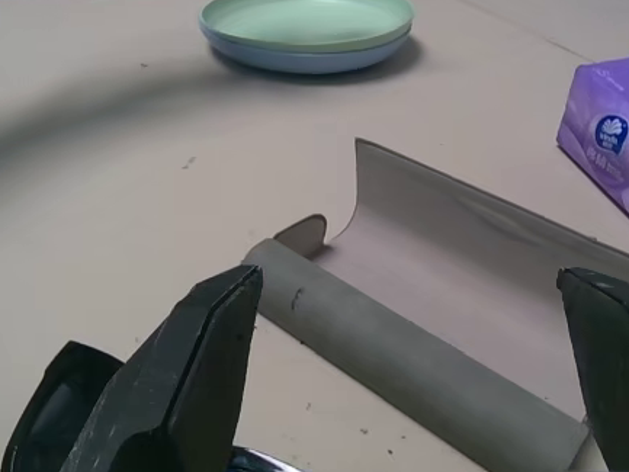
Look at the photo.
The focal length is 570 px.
Is the camera more than 600 mm away from the spot at pixel (394,215)? (yes/no) no
Is the spot at pixel (334,430) at a shallower depth than the spot at pixel (199,192)? (yes/no) yes
Of the spot at pixel (416,39) and the spot at pixel (140,295), which lies nearer to the camera? Closer: the spot at pixel (140,295)
Depth ordering question: the spot at pixel (544,301) in front of the spot at pixel (241,301) relative to the camera? (yes/no) no
